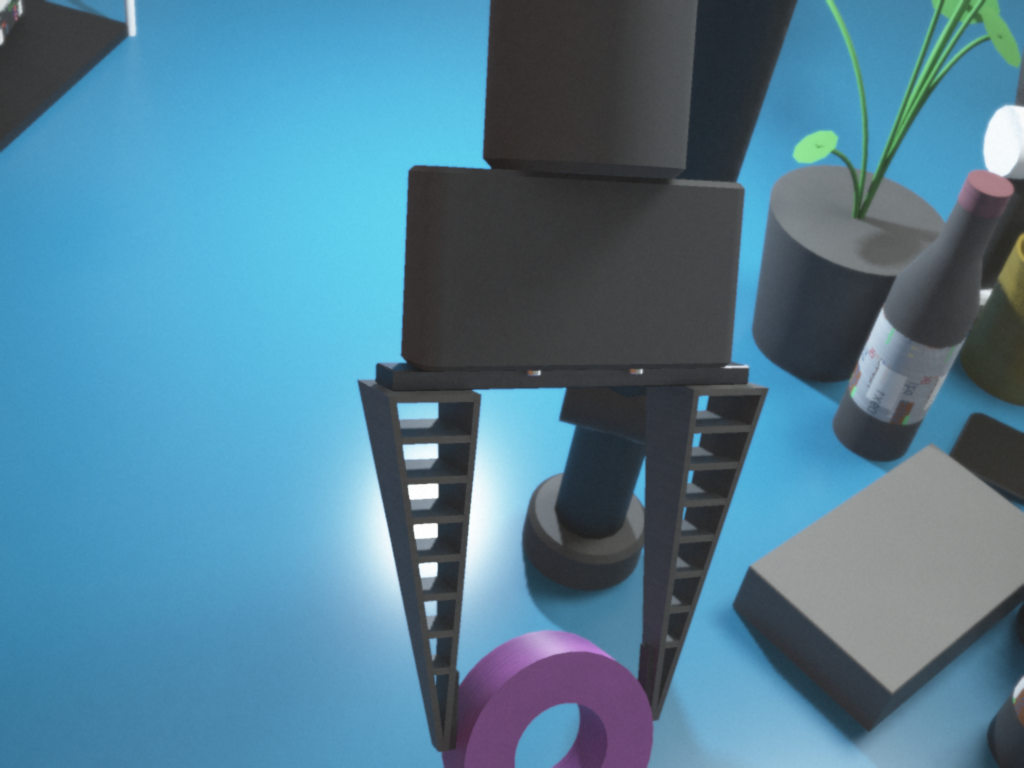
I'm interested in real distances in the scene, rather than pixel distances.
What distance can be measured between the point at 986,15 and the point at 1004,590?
1.259 feet

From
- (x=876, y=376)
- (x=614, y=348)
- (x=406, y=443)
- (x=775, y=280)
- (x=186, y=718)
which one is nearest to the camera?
(x=406, y=443)

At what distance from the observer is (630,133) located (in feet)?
1.150

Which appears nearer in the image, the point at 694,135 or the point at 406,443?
the point at 406,443

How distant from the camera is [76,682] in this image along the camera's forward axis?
0.731 m

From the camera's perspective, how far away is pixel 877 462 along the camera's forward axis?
3.166ft

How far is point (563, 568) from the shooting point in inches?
32.26

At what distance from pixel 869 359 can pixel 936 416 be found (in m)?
0.123

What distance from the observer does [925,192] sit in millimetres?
1257

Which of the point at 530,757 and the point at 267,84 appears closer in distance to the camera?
the point at 530,757

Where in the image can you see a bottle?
(921, 328)

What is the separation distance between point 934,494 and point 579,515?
0.853 ft

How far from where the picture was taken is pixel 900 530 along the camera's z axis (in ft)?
2.811

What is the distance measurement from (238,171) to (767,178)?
19.49 inches

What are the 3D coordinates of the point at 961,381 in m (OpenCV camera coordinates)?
(0.366, -0.002, 1.051)

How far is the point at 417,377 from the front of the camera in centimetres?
36.0

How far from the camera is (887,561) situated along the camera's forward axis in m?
0.835

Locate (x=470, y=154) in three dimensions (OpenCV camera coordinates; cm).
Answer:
(-3.8, -21.1, 118.7)
